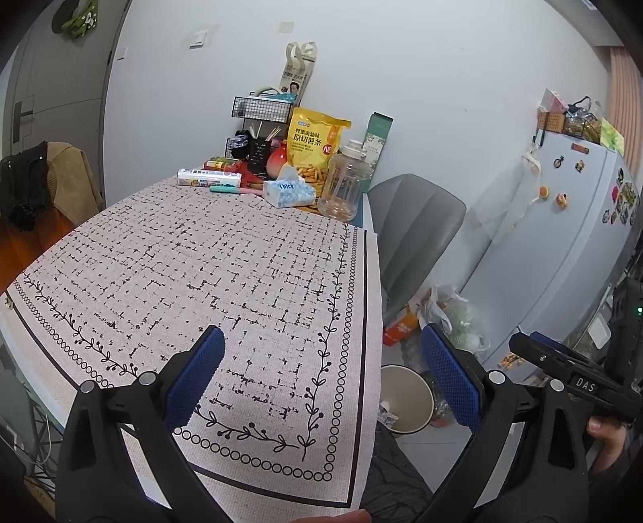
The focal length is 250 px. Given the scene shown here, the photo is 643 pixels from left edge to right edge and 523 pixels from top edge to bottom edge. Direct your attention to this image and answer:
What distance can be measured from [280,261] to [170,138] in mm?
1209

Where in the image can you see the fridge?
[563,225]

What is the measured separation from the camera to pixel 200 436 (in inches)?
7.13

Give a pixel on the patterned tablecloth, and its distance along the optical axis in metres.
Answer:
[241, 262], 0.435 metres

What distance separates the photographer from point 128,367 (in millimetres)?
207

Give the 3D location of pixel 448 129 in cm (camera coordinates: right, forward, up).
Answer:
(57.0, 89.2, 57.3)

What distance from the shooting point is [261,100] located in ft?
2.737

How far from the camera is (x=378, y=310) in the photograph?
43.0cm

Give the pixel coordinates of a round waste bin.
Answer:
[402, 368]

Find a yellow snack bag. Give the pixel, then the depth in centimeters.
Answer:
(314, 141), 76.5 centimeters

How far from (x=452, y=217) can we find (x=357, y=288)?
0.517m

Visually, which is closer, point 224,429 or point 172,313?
point 224,429

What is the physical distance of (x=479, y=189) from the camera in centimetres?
99.5

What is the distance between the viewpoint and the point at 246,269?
422mm

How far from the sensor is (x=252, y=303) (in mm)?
363

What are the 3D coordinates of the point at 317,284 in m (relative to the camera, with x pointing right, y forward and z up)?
(-0.006, 0.443, -0.048)

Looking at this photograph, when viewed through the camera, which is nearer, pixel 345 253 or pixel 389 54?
pixel 345 253

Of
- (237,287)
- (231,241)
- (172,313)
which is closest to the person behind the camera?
(172,313)

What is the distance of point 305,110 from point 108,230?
0.677m

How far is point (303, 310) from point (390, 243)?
0.722 metres

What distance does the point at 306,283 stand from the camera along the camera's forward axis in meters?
0.439
